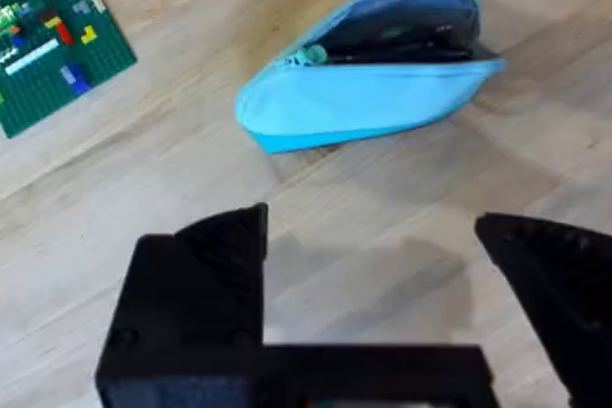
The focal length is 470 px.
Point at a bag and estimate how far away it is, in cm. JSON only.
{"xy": [375, 67], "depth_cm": 36.9}
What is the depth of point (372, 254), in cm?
43.8
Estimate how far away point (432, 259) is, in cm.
43.1
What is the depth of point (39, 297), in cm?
46.4
